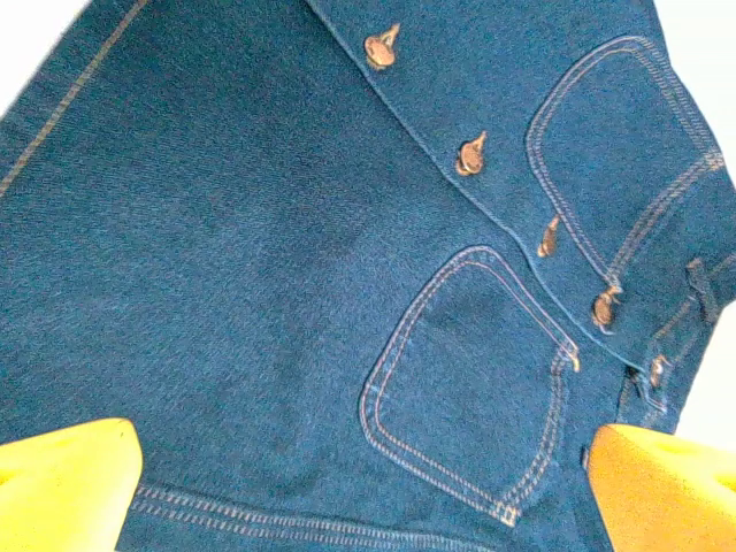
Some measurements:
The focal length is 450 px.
<question>Tell me the distance between the camera and pixel (x=388, y=63). In centimetres, please. Round it. Reply in plain English.</question>
<answer>Along the camera's viewing axis, pixel (x=388, y=63) is 23 centimetres out.</answer>
<question>Which lies at the greater depth: pixel (x=562, y=458) or pixel (x=708, y=511)? Reply in plain English.</question>
<answer>Of pixel (x=562, y=458) and pixel (x=708, y=511), the more remote from the camera is pixel (x=562, y=458).</answer>
<question>Compared to pixel (x=435, y=435), how much farther from the lens is pixel (x=556, y=443) in centimetres? Round it. Reply in plain English.</question>
<answer>Behind pixel (x=435, y=435), at a greater camera distance, sits pixel (x=556, y=443), by 4 centimetres.</answer>
<question>Pixel (x=708, y=511) from pixel (x=562, y=458), distance in centimetres? Round it. Reply in plain English.</question>
<answer>The estimated distance from pixel (x=562, y=458) to pixel (x=708, y=511) is 26 centimetres.</answer>
<question>Less than 12 centimetres from the camera: is that where pixel (x=414, y=252) is?</question>
<answer>Nope.</answer>
<question>Say how far pixel (x=388, y=63) is from pixel (x=556, y=443). In centimetres, please. Round it. Reply in plain English.</question>
<answer>As the crow flies, pixel (x=388, y=63) to pixel (x=556, y=443) is 26 centimetres.</answer>
